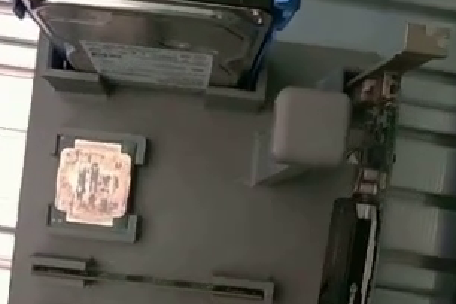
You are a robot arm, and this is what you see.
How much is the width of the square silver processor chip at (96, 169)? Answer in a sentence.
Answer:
The true width of the square silver processor chip at (96, 169) is 0.043 m.
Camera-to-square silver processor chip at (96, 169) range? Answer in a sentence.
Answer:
From where the picture was taken, the square silver processor chip at (96, 169) is about 0.350 m away.
